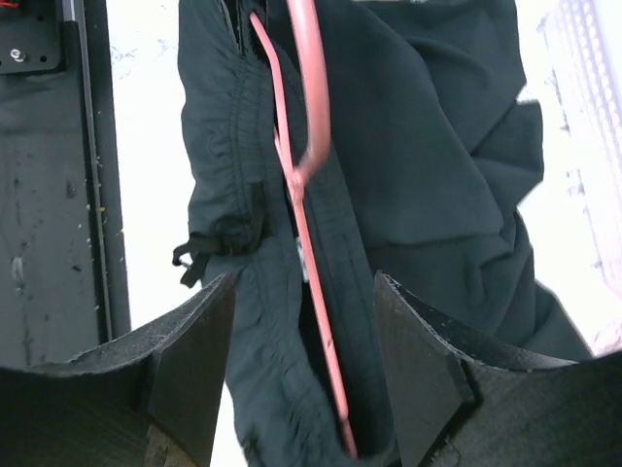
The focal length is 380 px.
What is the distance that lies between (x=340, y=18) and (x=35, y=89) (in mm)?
290

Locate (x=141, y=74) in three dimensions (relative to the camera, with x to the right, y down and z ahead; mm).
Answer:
(-160, -153, 359)

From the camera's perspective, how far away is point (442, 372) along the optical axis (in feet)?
0.244

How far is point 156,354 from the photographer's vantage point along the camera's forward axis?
7.7 cm

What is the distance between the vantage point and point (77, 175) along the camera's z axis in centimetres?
34.5

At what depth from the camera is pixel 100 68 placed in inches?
14.14

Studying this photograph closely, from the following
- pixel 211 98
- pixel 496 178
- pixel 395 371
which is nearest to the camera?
pixel 395 371

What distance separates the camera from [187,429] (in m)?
0.089

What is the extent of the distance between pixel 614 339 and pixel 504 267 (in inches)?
5.72

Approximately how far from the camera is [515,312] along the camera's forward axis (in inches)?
12.70

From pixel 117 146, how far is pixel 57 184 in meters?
0.062

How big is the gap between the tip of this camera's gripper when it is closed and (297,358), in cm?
12.4

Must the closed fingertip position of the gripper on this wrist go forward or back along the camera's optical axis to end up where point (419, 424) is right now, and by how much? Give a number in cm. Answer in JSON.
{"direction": "back", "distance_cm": 5.8}

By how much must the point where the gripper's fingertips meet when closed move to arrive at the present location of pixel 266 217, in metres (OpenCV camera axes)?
(-0.032, -0.034, 0.158)

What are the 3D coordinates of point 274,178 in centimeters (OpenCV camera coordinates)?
(-2.8, -4.4, 30.2)

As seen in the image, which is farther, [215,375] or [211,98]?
[211,98]

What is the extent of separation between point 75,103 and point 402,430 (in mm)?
390

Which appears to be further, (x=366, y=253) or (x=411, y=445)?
(x=366, y=253)

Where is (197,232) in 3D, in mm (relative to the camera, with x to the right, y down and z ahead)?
(-92, -2, 313)

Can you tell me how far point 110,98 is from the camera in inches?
14.03

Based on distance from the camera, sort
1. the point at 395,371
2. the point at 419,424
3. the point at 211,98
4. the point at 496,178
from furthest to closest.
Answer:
the point at 496,178 → the point at 211,98 → the point at 395,371 → the point at 419,424

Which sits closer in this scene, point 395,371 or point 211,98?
point 395,371

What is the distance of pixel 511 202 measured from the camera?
319 mm

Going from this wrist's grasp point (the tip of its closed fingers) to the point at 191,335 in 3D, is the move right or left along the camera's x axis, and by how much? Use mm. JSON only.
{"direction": "left", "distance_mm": 27}

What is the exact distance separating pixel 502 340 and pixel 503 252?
0.078m

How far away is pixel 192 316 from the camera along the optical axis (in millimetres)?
102

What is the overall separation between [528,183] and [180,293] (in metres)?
0.315
